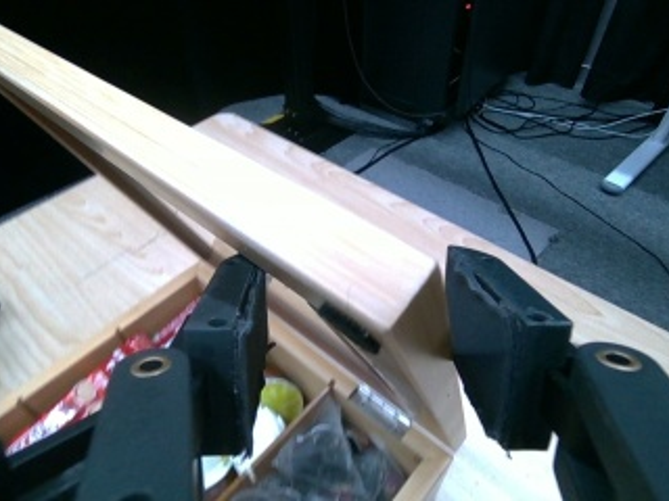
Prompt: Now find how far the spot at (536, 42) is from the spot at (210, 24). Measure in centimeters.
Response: 133.3 centimeters

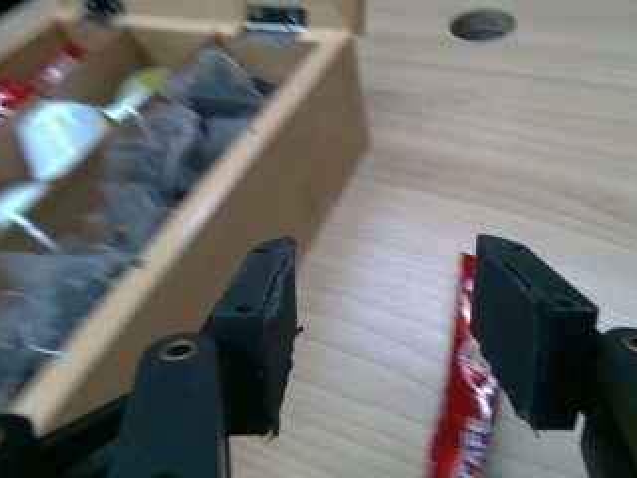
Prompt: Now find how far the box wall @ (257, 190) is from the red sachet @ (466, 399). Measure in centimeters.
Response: 11.5 centimeters

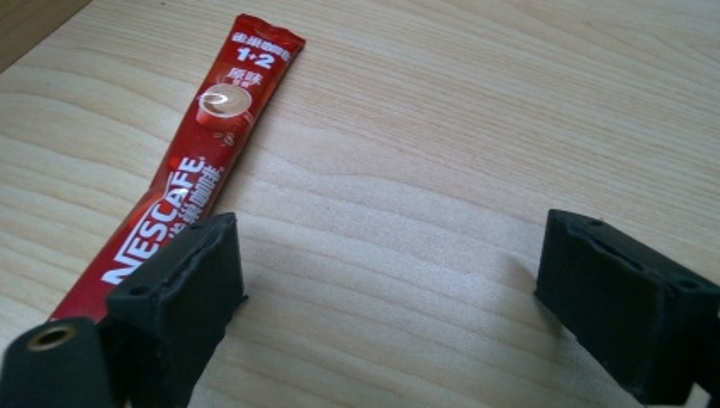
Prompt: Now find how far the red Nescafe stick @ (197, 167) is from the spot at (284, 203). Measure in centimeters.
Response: 2.7 centimeters

